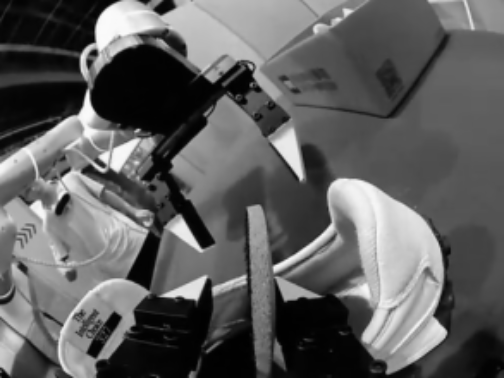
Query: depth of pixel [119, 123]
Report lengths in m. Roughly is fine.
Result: Relative to the camera, pixel [119, 123] sits at a depth of 0.14 m.
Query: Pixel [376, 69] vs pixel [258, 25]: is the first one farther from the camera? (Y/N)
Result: N
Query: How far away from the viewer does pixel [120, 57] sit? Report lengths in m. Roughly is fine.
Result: Looking through the camera, pixel [120, 57] is about 0.10 m away.
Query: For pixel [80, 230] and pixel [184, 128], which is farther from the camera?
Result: Ranking pixel [80, 230] and pixel [184, 128] by depth, the farther comes out as pixel [80, 230].
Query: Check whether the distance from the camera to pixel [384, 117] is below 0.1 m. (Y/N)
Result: N
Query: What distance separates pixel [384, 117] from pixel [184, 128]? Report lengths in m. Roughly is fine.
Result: In the real scene, pixel [384, 117] and pixel [184, 128] are separated by 0.26 m, point to point.
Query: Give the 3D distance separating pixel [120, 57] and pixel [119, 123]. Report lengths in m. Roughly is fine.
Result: The straight-line distance between pixel [120, 57] and pixel [119, 123] is 0.06 m.
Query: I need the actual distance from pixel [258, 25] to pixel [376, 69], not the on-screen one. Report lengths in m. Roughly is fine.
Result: The direct distance between pixel [258, 25] and pixel [376, 69] works out to 2.10 m.
